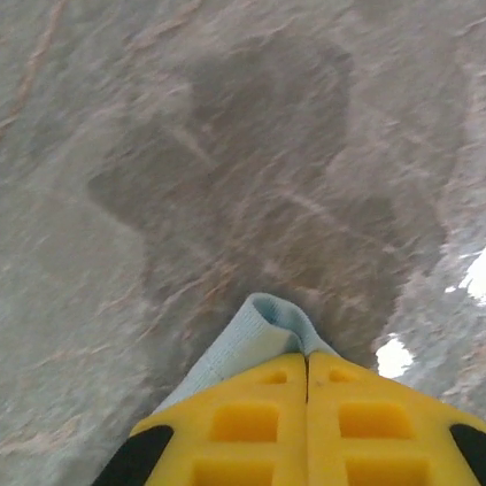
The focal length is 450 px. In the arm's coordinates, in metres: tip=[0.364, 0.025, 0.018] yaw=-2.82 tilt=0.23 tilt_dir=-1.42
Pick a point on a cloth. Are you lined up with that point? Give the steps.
Cloth: at (270, 328)
Where the gripper would land: (310, 366)
Error right in the image ≈ -0.008 m
Error up in the image ≈ 0.011 m
Image right, in the arm's axes = (cos(yaw), sin(yaw)) = (cos(-2.82), sin(-2.82)) = (-0.949, -0.316)
Image up, in the arm's axes = (-sin(yaw), cos(yaw)) = (0.316, -0.949)
Move = error right × image right + error up × image up = -0.008 × (-0.949, -0.316) + 0.011 × (0.316, -0.949) = (0.011, -0.008) m
Goal = tip + move = (0.364, 0.025) + (0.011, -0.008) = (0.375, 0.017) m
Distance to move = √(0.011² + (-0.008)²) = 0.014 m
Lined up (within 0.02 m)? 0.014 < 0.02, so yes
